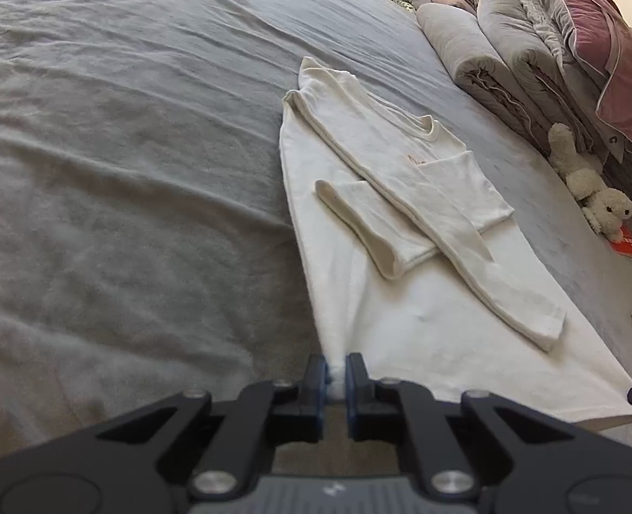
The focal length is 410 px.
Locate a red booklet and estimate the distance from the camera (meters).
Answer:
(627, 244), 0.859 meters

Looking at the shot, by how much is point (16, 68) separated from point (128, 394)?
288 millimetres

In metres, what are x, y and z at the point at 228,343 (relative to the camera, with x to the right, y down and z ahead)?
(-0.048, 0.046, 0.214)

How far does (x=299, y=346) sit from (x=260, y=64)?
14.20 inches

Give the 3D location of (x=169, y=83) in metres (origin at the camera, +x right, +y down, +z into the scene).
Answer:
(-0.135, -0.159, 0.330)

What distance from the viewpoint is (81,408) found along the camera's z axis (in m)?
0.149

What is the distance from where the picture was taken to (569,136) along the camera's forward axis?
85.1cm

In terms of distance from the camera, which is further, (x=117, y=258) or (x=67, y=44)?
(x=67, y=44)

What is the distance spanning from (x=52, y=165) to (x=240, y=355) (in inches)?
6.61

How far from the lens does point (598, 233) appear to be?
0.810 metres

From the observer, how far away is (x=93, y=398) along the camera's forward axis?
15.5cm

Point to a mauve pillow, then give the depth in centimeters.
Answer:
(603, 48), 66.8 centimeters

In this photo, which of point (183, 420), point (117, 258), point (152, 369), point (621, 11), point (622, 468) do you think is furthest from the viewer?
point (621, 11)

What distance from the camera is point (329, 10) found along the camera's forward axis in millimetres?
800

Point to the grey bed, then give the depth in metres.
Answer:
[119, 130], 0.266 metres

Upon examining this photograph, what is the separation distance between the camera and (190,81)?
0.349 meters

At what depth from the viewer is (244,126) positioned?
0.346 meters

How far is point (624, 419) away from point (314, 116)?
400mm

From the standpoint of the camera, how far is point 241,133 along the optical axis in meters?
0.336

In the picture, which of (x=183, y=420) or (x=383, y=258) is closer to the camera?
(x=183, y=420)

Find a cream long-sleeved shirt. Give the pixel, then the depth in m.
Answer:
(391, 222), 0.325 m

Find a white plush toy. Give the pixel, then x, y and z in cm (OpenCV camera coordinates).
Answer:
[592,184], at (69.6, -19.0, 84.3)
